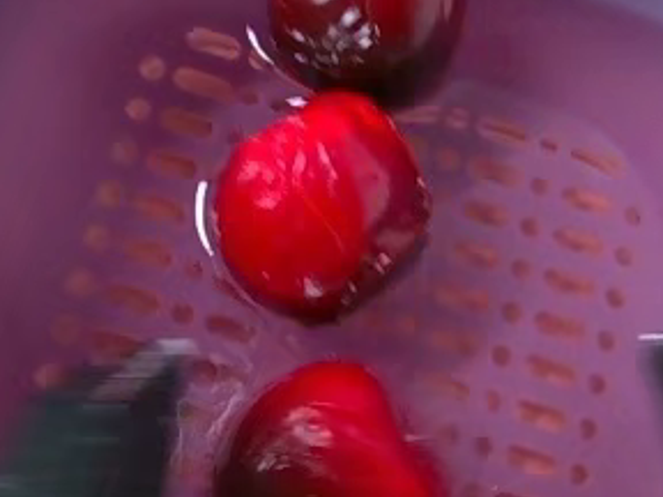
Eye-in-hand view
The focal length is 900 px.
The colander at x=572, y=235 — depth? I need it in metres.
0.15 meters.
Depth to the spot at pixel x=526, y=182, please. I need it in metres.
0.15 meters.
How far off is the spot at pixel x=546, y=337 from whoever took this picture? I need it in metres.
0.15 meters.
What's the range from the camera to the spot at pixel x=532, y=118? I need it in metres.
0.15 meters.
distance camera the spot at pixel x=166, y=26
I need it in metres.
0.15 meters.
